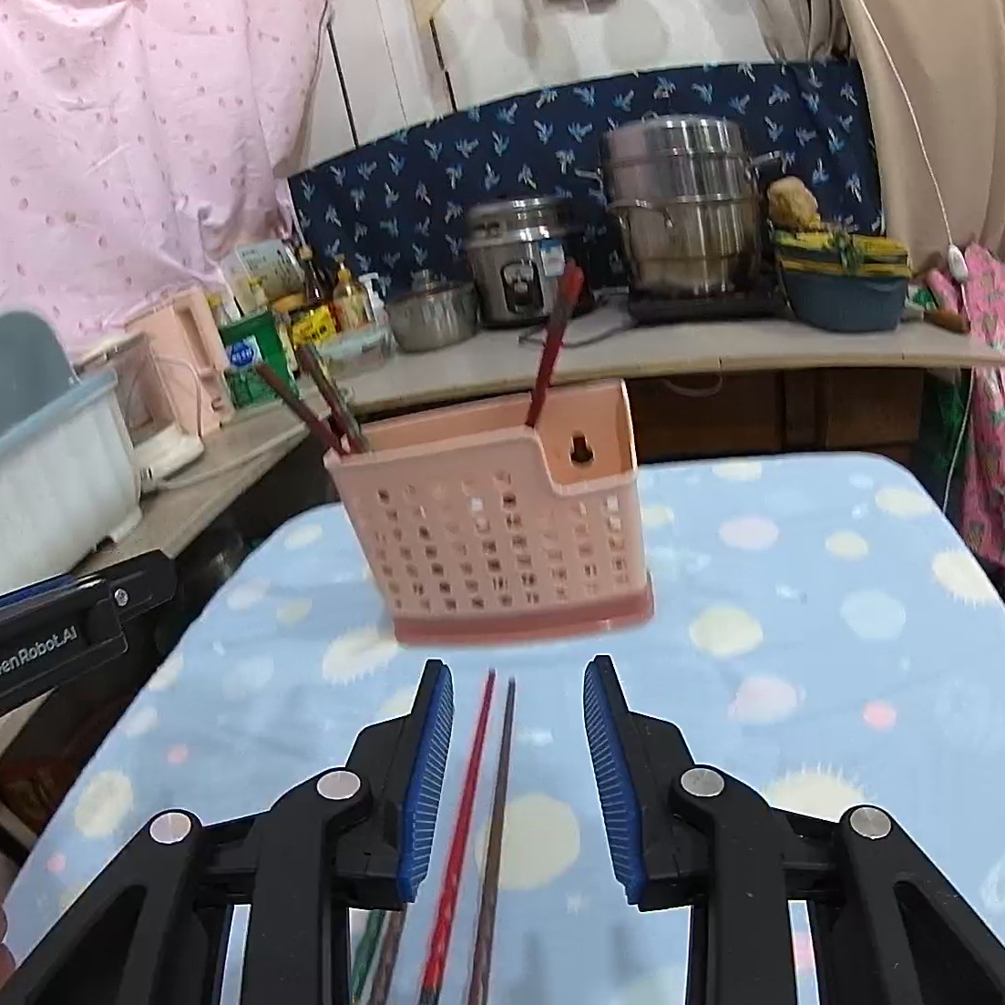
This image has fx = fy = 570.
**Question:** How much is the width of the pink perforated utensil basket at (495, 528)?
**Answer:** 7.0 inches

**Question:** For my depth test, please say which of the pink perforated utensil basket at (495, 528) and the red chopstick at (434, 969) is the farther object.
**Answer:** The pink perforated utensil basket

